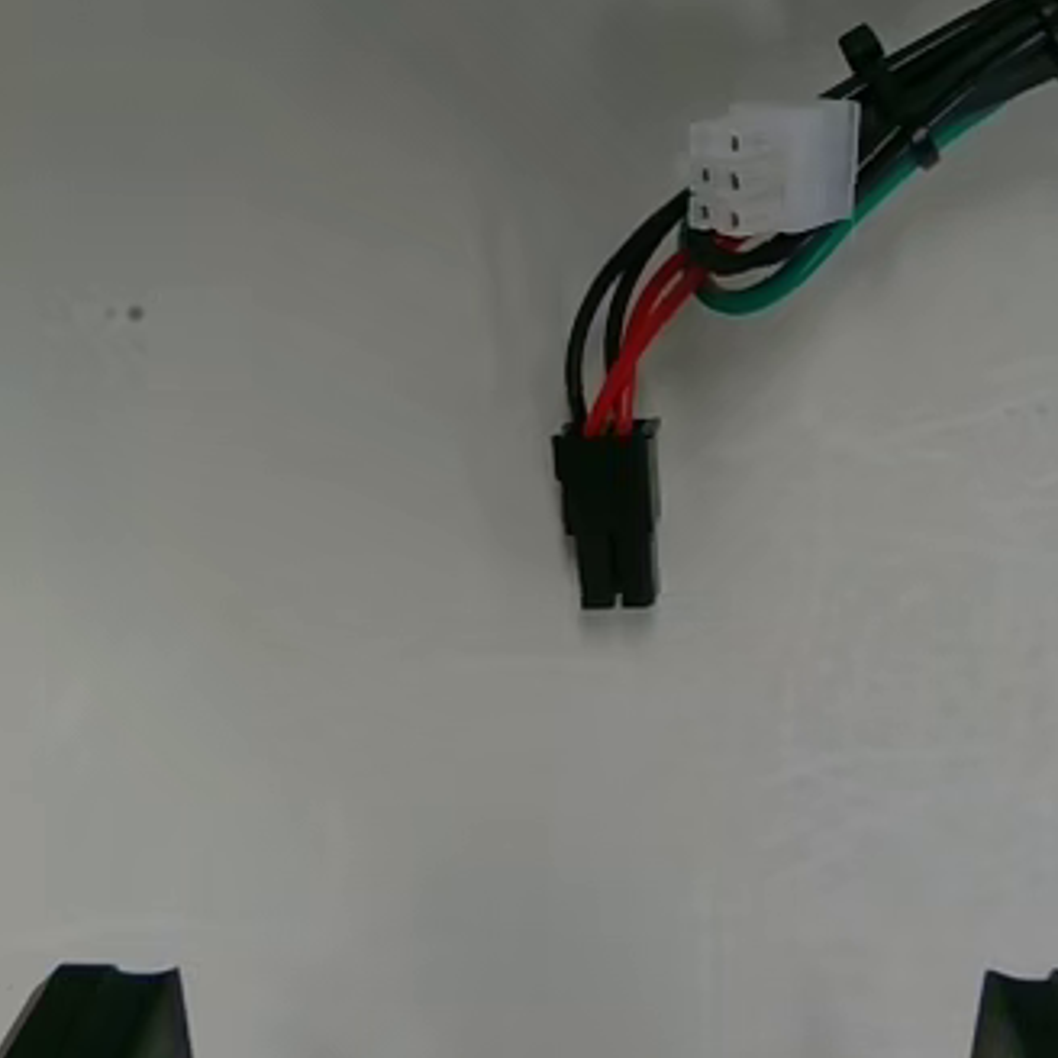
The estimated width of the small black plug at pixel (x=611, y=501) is 0.5 inches.
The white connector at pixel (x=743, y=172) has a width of 0.5 inches.
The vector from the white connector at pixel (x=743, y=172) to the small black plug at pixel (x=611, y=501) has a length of 2.2 inches.
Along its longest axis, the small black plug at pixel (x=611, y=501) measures 1.0 inches.
